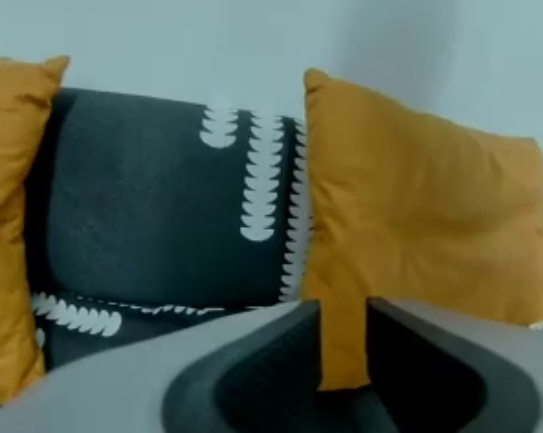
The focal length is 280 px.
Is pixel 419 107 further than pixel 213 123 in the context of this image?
Yes

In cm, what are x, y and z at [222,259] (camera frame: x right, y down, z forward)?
(-6.8, 6.1, 39.8)

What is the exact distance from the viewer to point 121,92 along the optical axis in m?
0.359

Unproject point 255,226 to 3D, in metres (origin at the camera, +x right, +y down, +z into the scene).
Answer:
(-0.022, 0.014, 0.393)

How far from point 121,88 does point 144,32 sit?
0.085m

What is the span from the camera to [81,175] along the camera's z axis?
340 mm

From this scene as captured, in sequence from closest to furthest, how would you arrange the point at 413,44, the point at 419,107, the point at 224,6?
the point at 224,6 → the point at 413,44 → the point at 419,107

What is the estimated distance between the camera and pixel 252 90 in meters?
0.381

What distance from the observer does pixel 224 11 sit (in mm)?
318

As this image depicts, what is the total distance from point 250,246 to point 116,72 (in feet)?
1.014

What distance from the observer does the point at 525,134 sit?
19.14 inches

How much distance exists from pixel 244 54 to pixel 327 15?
135 mm

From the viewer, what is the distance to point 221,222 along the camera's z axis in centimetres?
38.4

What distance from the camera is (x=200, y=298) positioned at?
415mm

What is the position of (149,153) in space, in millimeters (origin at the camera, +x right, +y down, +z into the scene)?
(-159, -77, 349)

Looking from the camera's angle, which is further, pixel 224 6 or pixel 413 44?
pixel 413 44

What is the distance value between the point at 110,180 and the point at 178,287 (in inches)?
6.72

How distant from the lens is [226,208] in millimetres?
381

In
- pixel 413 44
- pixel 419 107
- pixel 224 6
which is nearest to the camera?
pixel 224 6

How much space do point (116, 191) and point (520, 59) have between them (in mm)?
788

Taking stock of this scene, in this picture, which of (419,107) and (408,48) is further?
(419,107)

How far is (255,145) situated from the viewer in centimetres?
37.0

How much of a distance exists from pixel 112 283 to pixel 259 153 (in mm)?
278
